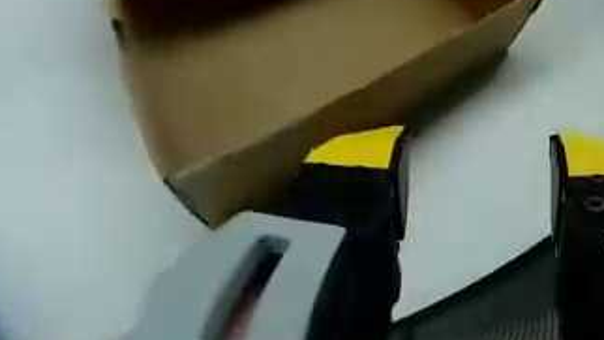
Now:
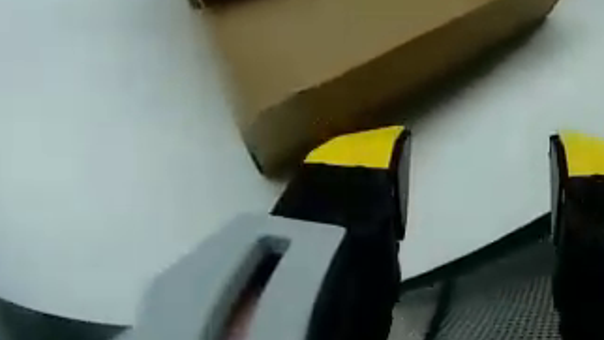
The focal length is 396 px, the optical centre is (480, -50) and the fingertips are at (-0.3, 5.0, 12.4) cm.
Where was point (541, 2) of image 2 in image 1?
[500, 36]
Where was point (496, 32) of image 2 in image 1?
[450, 72]
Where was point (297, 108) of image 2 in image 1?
[232, 166]
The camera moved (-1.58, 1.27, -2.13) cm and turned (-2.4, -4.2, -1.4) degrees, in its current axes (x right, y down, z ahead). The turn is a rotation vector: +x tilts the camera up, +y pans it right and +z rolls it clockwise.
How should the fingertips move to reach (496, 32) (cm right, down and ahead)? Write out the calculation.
Same point in image 1: (450, 72)
Lens distortion: too large to triangulate
Depth: about 29.3 cm
Right of the camera = (x - centre x) * depth / focal length = (496 - 480) * 29.3 / 396 = 1.2 cm
Down from the camera = (y - centre y) * depth / focal length = (32 - (-50)) * 29.3 / 396 = 6.1 cm
From the fingertips = (right, down, depth) - fingertips = (1.2, 6.1, 29.3) - (-0.3, 5.0, 12.4) = (1.5, 1.1, 16.9) cm
Between the fingers? no
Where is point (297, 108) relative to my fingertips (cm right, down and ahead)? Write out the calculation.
Same point in image 1: (232, 166)
Lens distortion: too large to triangulate
Depth: about 16.3 cm
Right of the camera: about -8.7 cm
Down from the camera: about 7.5 cm
From the fingertips = (right, down, depth) - fingertips = (-8.7, 7.5, 16.3) - (-0.3, 5.0, 12.4) = (-8.4, 2.5, 3.9) cm
Between the fingers? no
